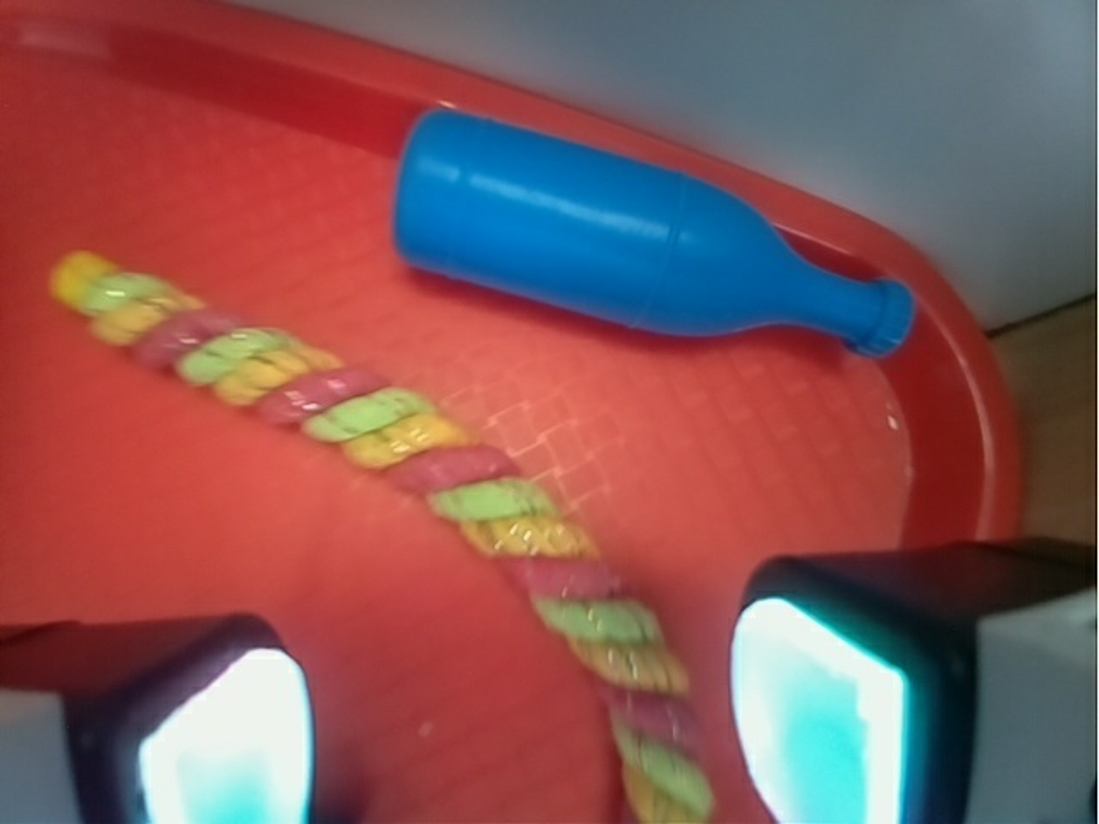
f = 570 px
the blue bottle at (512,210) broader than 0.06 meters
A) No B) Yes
A
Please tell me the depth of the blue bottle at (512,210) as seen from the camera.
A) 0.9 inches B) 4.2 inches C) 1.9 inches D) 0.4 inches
B
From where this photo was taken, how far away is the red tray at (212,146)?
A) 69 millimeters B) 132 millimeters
B
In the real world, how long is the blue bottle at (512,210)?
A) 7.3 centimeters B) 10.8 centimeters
B
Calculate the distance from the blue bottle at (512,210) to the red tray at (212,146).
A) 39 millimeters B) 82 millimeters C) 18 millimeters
B
